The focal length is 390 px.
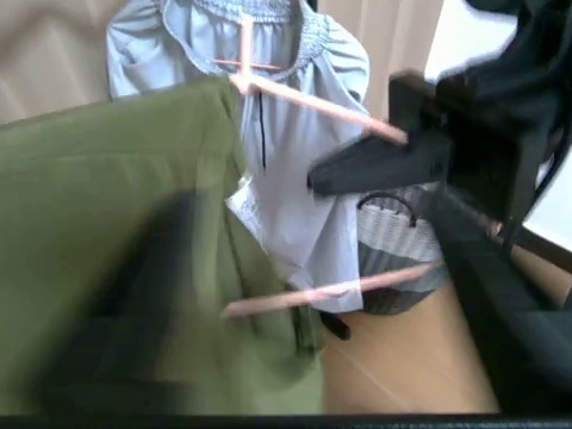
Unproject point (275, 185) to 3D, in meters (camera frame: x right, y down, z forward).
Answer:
(-0.023, -0.059, 0.796)

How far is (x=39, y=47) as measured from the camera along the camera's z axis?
0.57 metres

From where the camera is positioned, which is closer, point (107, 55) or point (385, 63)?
point (107, 55)

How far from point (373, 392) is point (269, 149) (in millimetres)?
805

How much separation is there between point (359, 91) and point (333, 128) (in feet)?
0.25

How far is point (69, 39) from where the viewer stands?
0.59 metres

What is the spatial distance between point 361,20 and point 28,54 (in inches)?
30.10

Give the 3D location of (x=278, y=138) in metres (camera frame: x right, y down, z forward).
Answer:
(-0.017, -0.140, 0.723)

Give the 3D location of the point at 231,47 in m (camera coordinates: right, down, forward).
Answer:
(-0.087, -0.263, 0.610)

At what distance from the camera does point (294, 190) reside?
2.596 feet

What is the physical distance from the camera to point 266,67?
2.094ft

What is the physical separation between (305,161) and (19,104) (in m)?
0.48

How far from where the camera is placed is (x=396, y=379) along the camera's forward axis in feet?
3.76

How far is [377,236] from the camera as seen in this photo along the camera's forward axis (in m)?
1.05

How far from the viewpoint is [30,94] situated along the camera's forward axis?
0.60 m

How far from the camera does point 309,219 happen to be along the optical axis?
32.98 inches

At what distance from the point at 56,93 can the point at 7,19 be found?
0.12 m

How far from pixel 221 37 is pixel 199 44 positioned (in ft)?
0.11

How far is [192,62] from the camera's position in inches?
23.63
